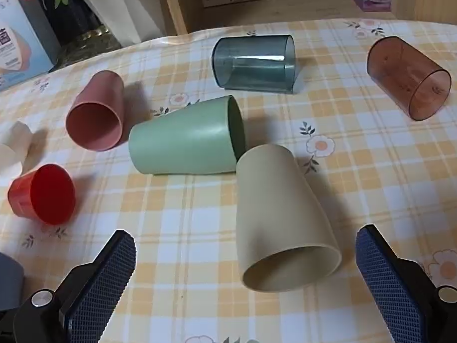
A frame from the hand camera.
Q1. Would the robot find the beige cup at x=290, y=233 narrow enough for its fingers, which open to 12 cm?
A1. yes

Q2. To put the green cup at x=198, y=138 at the beige cup at x=290, y=233, which way in the frame must it move? Answer with up or down.
A2. down

Q3. On the screen, to get to the translucent brown cup at x=409, y=75, which vertical direction does the red cup at x=44, y=195 need to take?
A3. up

Q4. Is the green cup at x=198, y=138 too wide relative to a 8 cm gripper opening?
A4. no

